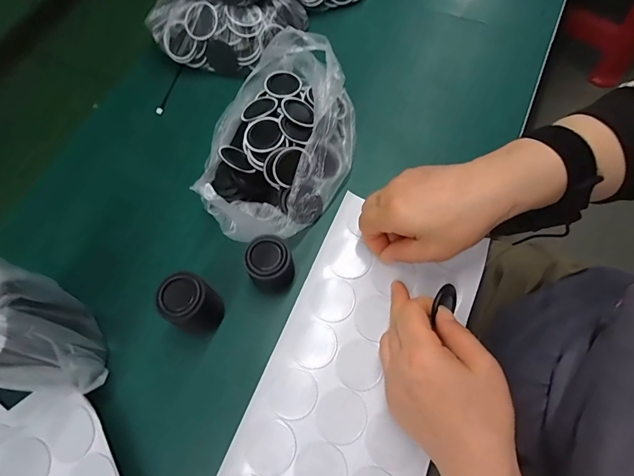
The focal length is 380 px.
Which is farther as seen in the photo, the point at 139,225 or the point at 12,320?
the point at 139,225

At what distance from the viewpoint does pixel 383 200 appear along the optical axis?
298 millimetres

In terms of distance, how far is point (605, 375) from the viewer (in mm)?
248

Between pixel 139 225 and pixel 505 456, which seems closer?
pixel 505 456

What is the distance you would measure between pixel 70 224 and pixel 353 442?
0.349 meters

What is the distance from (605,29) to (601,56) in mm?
78

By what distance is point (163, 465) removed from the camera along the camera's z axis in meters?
0.303

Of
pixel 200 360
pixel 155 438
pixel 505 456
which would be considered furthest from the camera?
pixel 200 360

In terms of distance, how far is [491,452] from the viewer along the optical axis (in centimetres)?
22.5

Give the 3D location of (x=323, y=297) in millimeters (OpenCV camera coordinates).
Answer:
(6, 52, 331)

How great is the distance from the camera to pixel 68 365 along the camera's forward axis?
27.1cm

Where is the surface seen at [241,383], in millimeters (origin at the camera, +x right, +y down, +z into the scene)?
(-79, 151, 392)

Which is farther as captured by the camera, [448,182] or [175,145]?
[175,145]

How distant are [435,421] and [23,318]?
270 millimetres

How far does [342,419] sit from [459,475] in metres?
0.092

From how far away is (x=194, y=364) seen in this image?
1.228 feet

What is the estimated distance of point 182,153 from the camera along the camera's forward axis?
1.430 ft

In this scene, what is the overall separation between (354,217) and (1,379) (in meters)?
0.284

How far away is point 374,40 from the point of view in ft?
1.647

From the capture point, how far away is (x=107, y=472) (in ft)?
0.912

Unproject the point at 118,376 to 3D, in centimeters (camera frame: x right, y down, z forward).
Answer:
(-16.9, 11.8, 32.2)

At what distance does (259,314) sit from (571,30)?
130.4 centimetres

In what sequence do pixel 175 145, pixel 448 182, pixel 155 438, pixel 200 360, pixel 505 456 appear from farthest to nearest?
pixel 175 145
pixel 200 360
pixel 155 438
pixel 448 182
pixel 505 456
